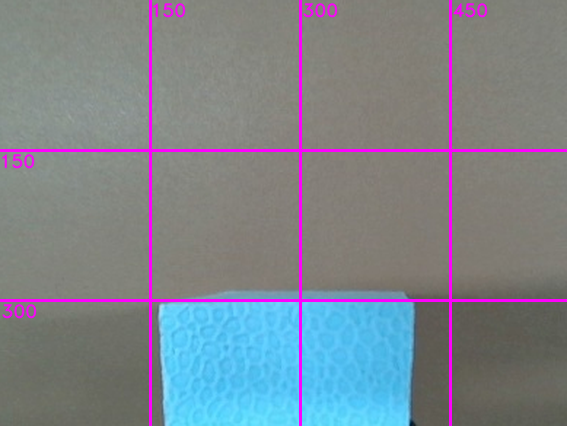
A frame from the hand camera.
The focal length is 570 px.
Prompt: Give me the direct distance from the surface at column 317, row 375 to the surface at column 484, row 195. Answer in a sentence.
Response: I'd say 13.1 cm.

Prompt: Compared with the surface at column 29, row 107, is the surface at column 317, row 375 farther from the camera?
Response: no

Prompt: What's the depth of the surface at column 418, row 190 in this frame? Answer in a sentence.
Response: Its depth is about 22.4 cm.

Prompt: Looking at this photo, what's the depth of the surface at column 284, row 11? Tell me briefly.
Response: Close to 22.8 cm.

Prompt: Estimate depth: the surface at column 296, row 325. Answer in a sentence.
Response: That's 12.2 cm.

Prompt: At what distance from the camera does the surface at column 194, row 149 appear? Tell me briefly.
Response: 23.2 cm, roughly.

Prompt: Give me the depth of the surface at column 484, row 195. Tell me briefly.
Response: Depth: 22.1 cm.

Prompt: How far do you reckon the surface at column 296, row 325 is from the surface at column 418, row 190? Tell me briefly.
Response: roughly 11.9 cm

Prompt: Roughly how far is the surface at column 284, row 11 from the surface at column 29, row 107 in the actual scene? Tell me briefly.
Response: Around 10.9 cm, point to point.

